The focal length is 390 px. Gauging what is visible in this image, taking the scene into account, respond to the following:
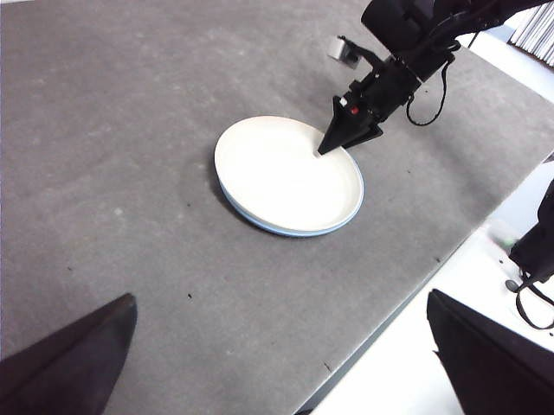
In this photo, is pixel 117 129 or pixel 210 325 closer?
pixel 210 325

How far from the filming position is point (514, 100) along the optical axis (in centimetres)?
85.2

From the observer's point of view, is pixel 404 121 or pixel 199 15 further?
pixel 199 15

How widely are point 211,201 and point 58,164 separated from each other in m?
0.188

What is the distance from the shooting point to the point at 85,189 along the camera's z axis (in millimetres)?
466

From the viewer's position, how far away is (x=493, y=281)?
51.1 cm

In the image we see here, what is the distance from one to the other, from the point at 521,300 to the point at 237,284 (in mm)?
357

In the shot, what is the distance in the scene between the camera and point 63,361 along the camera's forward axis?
0.288 ft

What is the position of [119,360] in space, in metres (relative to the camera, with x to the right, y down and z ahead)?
(-0.046, 0.043, 0.112)

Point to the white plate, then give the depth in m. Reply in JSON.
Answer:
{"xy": [281, 173], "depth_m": 0.541}

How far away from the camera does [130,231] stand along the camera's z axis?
1.455ft

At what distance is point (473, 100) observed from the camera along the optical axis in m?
0.810

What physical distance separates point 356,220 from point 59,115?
0.425 metres

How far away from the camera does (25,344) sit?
350 millimetres

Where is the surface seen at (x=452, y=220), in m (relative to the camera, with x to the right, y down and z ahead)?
(0.245, 0.018, 0.574)

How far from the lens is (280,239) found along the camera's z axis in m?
0.484

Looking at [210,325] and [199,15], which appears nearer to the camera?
[210,325]

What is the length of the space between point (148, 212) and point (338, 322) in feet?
0.829
